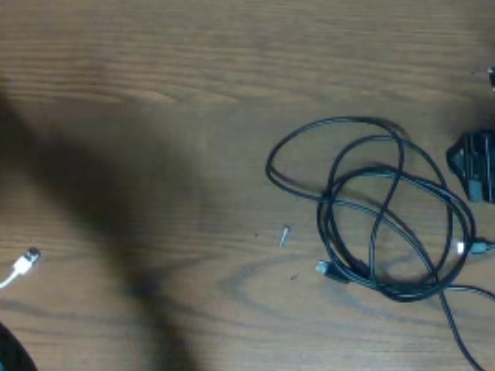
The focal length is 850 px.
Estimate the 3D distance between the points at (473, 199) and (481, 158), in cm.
3.9
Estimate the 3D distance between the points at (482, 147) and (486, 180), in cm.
3.0
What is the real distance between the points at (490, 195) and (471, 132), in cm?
6.0
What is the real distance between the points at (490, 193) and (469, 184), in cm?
2.8
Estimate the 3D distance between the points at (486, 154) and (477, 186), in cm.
4.3
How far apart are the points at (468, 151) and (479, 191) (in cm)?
4.1
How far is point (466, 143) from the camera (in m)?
0.776
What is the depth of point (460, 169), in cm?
82.3
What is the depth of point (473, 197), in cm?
78.5
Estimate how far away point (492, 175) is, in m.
0.759
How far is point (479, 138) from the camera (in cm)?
76.3
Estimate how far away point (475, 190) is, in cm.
78.5
